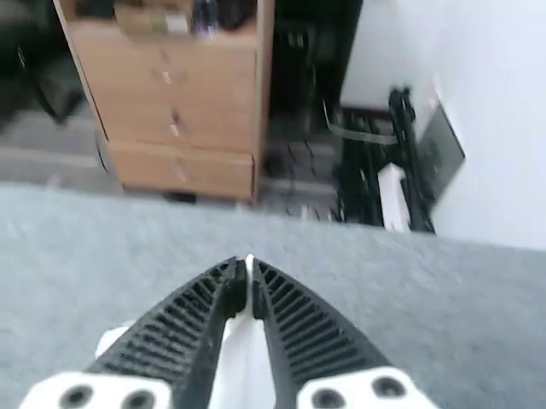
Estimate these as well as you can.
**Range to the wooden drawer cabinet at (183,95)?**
~102.5 cm

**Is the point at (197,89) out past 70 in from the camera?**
No

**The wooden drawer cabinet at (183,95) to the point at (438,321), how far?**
~85.0 cm

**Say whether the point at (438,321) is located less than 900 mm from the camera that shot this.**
Yes

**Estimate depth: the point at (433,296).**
~39.9 cm

